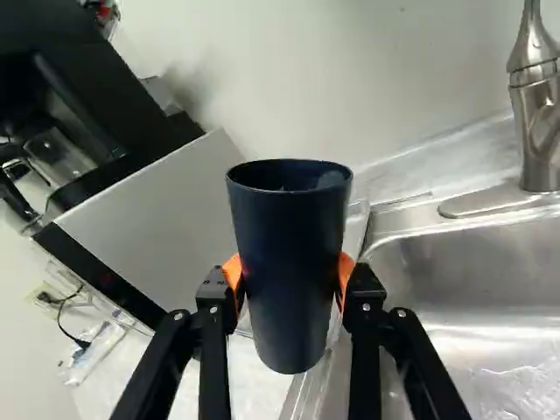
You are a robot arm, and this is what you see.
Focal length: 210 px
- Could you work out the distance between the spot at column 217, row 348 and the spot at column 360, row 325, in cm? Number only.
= 7.4
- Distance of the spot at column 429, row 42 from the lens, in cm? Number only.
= 31.5
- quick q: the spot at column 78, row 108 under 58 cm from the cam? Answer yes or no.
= Yes
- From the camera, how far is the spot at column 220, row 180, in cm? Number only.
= 44.3
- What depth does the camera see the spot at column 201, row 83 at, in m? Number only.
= 0.507
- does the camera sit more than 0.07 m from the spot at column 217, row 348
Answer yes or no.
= Yes
